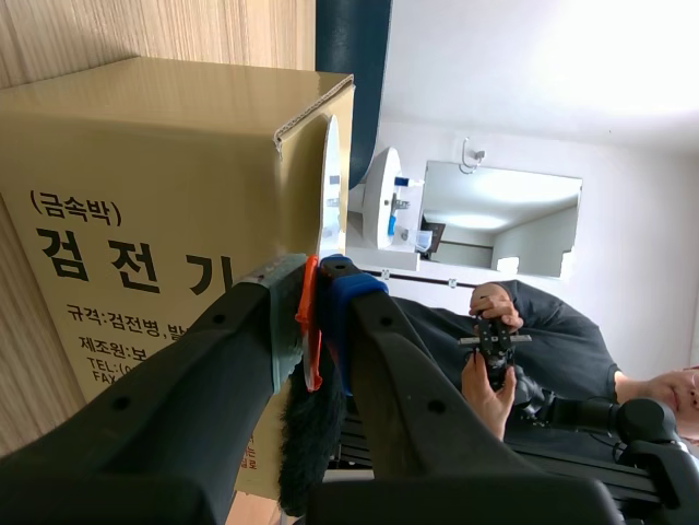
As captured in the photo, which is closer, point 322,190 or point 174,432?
point 174,432

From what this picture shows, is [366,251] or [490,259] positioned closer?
[366,251]

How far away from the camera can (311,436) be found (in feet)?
0.575

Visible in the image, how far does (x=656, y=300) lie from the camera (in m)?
2.354

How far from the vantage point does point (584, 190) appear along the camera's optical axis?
2.442 m

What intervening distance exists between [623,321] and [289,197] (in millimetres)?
2741

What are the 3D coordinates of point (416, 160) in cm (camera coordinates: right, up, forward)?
(36.7, 60.1, 258.3)

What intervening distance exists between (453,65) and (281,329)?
6.808 ft

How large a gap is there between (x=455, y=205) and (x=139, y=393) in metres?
2.754

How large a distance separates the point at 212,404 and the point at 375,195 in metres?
2.221

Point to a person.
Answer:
[514,350]

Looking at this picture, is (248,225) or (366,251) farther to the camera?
(366,251)

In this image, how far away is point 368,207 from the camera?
2.282 m

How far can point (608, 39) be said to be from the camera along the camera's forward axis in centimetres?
156.5

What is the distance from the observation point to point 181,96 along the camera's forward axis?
141 millimetres

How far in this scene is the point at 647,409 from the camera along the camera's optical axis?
86.5 cm

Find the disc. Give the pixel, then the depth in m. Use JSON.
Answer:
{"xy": [327, 186], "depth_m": 0.148}

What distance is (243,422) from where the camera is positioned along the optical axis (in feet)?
0.281

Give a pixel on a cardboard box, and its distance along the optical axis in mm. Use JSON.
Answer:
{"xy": [142, 218], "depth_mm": 133}

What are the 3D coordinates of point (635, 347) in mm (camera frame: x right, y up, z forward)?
(1560, -488, 2360)
